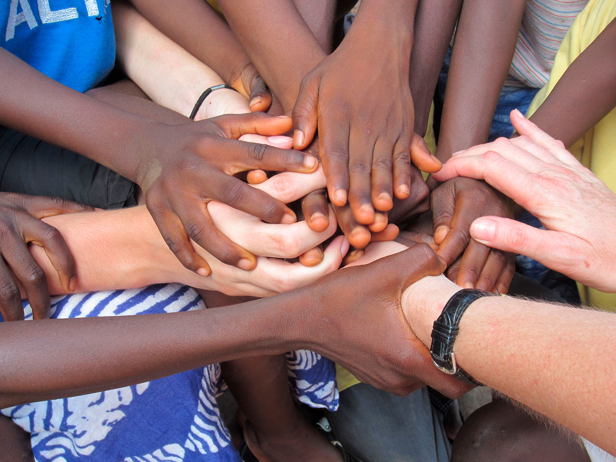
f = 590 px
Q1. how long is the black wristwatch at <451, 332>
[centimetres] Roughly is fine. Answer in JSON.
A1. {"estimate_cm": 6}

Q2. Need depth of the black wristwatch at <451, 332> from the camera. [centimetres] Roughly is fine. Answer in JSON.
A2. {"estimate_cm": 40}

